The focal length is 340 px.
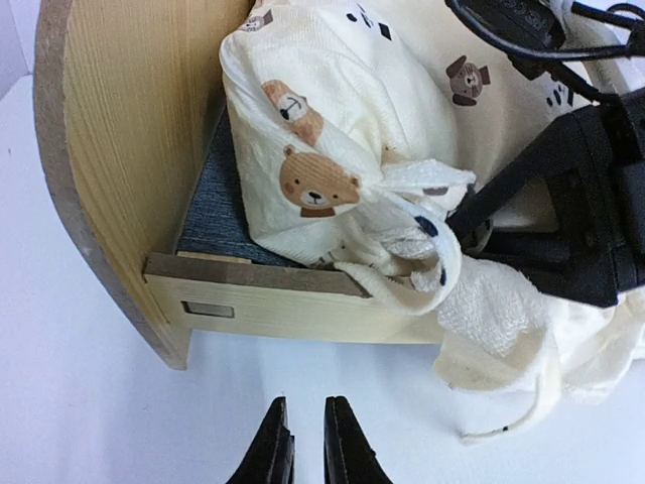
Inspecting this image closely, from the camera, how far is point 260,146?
0.362ft

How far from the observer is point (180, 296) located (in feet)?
0.410

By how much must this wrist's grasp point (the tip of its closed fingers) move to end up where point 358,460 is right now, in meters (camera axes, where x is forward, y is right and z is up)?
(-0.032, 0.010, 0.006)

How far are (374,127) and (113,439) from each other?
0.693 ft

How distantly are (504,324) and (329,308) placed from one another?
0.066 m

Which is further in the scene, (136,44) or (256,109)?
(256,109)

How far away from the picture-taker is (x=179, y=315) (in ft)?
0.452

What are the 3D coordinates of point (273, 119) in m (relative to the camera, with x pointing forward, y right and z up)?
(0.106, -0.013, 0.038)

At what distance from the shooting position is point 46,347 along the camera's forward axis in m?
0.174

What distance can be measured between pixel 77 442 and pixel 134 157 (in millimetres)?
176

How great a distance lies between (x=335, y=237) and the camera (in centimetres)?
12.9

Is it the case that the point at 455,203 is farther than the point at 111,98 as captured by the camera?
Yes

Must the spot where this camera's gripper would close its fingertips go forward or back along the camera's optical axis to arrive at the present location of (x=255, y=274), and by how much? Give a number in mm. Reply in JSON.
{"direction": "forward", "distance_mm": 27}

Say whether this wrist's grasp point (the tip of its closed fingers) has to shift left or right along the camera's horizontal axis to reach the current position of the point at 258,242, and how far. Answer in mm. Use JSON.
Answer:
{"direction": "left", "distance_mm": 22}

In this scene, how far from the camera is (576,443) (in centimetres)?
17.6

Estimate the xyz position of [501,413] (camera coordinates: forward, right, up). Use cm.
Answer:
(19.0, 13.0, -12.2)

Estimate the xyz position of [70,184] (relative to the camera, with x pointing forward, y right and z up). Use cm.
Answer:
(6.6, -5.7, 1.2)

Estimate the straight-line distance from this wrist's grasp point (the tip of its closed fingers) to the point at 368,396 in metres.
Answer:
0.114

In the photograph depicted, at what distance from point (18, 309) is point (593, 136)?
325 millimetres

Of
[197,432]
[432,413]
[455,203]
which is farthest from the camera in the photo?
[432,413]

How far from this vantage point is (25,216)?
22.9 cm

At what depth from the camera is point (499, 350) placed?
11.0 cm

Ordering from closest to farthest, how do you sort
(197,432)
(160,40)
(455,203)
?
1. (160,40)
2. (455,203)
3. (197,432)

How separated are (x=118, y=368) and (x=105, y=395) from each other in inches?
0.78

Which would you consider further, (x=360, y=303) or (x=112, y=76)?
(x=360, y=303)

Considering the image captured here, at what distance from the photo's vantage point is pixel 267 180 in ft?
0.384

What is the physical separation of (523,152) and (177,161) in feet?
0.438
